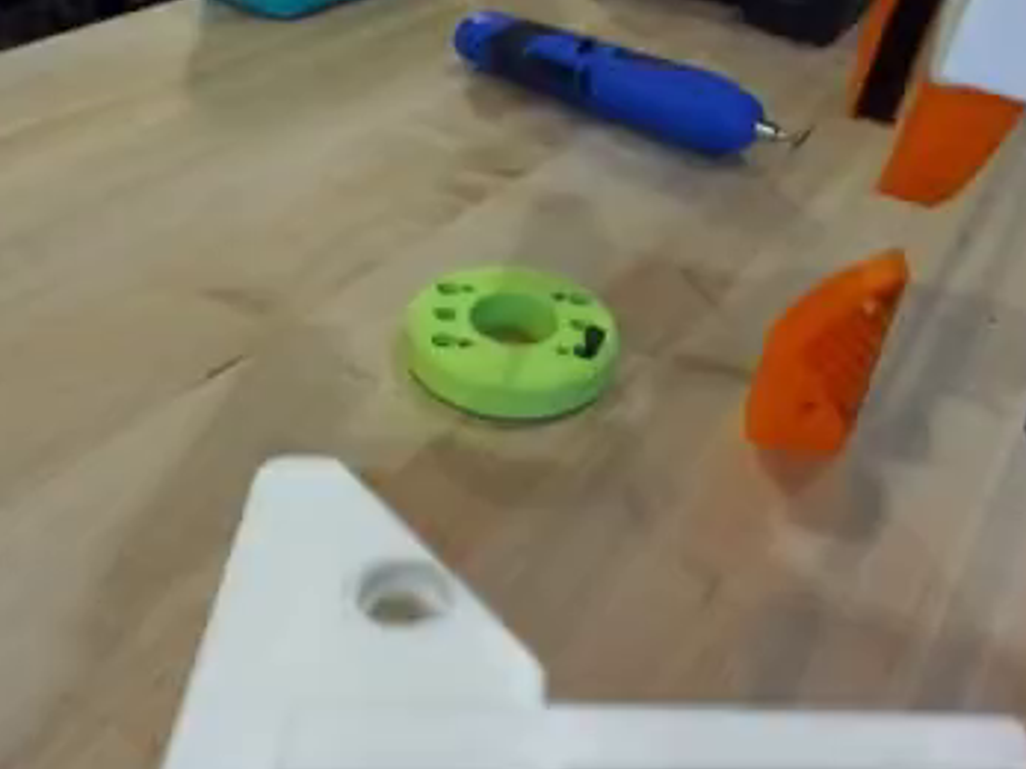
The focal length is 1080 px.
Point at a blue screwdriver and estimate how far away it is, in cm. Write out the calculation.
Pixel: (610, 78)
Endpoints: (452, 40), (785, 136)
Apparent size = sqrt((785 - 452)^2 + (136 - 40)^2) = 347 px
True size: about 22.1 cm
Depth = focal length * true size / apparent size = 1080 * 22.1 / 347 = 68.8 cm
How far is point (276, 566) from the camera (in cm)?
10.8
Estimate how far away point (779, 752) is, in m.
0.081
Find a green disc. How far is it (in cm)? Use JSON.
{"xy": [513, 341], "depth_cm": 46.9}
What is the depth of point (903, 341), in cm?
51.0
